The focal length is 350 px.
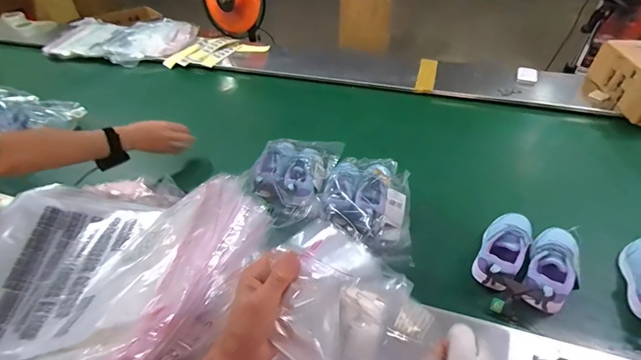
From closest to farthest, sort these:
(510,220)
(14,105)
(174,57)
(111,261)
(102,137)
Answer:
(111,261) → (510,220) → (102,137) → (14,105) → (174,57)

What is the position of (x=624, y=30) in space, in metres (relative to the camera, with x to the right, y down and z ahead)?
(1.203, -0.594, 1.381)

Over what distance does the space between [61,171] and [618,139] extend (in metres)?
1.399

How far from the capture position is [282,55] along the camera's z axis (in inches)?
56.10

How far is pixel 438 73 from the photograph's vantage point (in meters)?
1.174

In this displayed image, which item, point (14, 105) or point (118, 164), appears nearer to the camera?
point (118, 164)

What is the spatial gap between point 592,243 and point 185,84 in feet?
4.623

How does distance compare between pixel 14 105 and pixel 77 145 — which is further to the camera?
pixel 14 105

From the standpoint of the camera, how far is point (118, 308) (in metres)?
0.426

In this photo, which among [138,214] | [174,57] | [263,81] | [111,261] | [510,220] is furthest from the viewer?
[263,81]

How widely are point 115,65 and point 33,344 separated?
1.148m

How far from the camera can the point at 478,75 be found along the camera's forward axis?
1.104 m

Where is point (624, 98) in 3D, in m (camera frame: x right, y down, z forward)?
(0.855, -0.229, 0.980)

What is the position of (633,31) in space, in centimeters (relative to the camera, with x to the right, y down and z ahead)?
(119.3, -56.7, 132.7)

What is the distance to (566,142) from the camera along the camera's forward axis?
1.011m

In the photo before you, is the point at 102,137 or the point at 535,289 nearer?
the point at 535,289

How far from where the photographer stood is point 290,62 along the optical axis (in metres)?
1.410

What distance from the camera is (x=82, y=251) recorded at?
0.546m

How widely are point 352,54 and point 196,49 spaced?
1213 mm

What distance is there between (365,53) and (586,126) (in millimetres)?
1620

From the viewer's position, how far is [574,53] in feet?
5.028

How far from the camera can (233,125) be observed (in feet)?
4.927

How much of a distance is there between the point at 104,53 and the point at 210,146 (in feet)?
1.667
